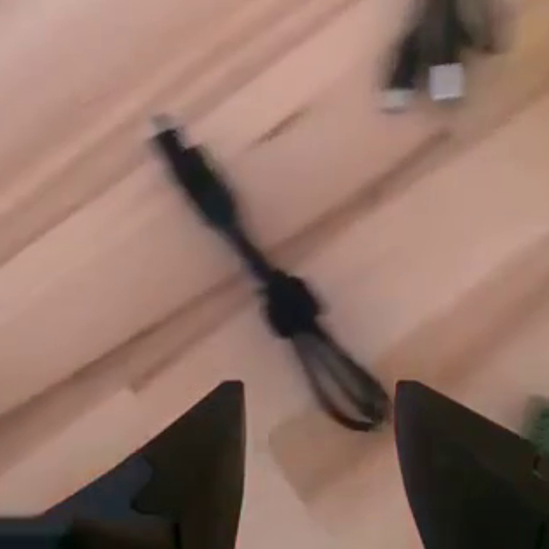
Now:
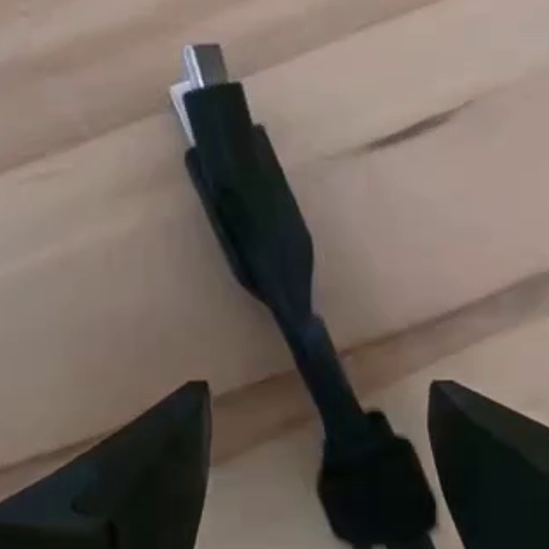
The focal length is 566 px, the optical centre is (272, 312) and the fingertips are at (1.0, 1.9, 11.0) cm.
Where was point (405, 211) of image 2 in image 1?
[291, 166]
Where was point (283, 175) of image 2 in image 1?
[221, 166]
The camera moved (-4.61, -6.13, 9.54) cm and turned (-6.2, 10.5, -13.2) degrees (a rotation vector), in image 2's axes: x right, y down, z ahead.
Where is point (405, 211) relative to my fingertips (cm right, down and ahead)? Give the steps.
Same point in image 1: (291, 166)
Lens distortion: small
Corrected for the turn = (291, 166) rotated by (6.2, -10.5, 13.2) degrees = (228, 94)
Shift in x = 228 - 405 = -177 px
Pixels from centre = 228 - 272 = -44 px
Depth = (focal length * move right - pixels from centre * move ahead) / shift = (566 * (-4.61) - (-44) * 9.54) / (-177) = (-2609.26 - (-419.76)) / (-177) = -2189.5 / (-177) = 12.4 cm
Right of the camera = (x - centre x) * depth / focal length = (405 - 272) * 12.4 / 566 = 2.9 cm
Down from the camera = (y - centre y) * depth / focal length = (211 - 312) * 12.4 / 566 = -2.2 cm
Offset = (right, down, depth) - fingertips = (2.9, -2.2, 12.4) - (1.0, 1.9, 11.0) = (1.9, -4.1, 1.4) cm
If I closed now, would that point be between the fingertips? no
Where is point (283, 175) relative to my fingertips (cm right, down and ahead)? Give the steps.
Same point in image 1: (221, 166)
Lens distortion: small
Corrected for the turn = (221, 166) rotated by (6.2, -10.5, 13.2) degrees = (155, 73)
Shift in x = 155 - 283 = -128 px
Pixels from centre = 155 - 272 = -117 px
Depth = (focal length * move right - pixels from centre * move ahead) / shift = (566 * (-4.61) - (-117) * 9.54) / (-128) = (-2609.26 - (-1116.18)) / (-128) = -1493.08 / (-128) = 11.7 cm
Right of the camera = (x - centre x) * depth / focal length = (283 - 272) * 11.7 / 566 = 0.2 cm
Down from the camera = (y - centre y) * depth / focal length = (175 - 312) * 11.7 / 566 = -2.8 cm
Offset = (right, down, depth) - fingertips = (0.2, -2.8, 11.7) - (1.0, 1.9, 11.0) = (-0.8, -4.7, 0.7) cm
If I closed now, would that point be between the fingertips? no
